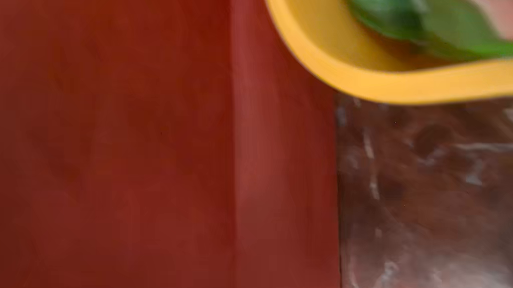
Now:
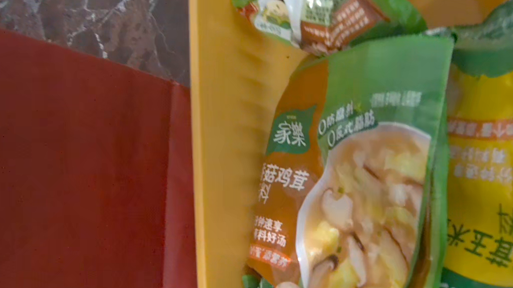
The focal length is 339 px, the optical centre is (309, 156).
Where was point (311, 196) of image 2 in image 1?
out of view
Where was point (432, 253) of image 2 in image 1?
out of view
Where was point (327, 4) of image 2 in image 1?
out of view
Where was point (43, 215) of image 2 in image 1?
out of view
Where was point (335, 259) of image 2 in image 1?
out of view
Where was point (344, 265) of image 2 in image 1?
out of view
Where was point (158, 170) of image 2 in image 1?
out of view
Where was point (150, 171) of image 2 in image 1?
out of view
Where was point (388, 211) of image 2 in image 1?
out of view
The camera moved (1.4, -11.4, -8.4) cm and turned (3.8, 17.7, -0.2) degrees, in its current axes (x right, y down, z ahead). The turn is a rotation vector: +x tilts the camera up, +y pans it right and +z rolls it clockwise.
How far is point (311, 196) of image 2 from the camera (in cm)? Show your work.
Match in image 1: out of view, so can't triangulate
Estimated depth ≈ 17.5 cm
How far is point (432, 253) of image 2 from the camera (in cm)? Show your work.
Match in image 1: out of view, so can't triangulate
Estimated depth ≈ 12.1 cm
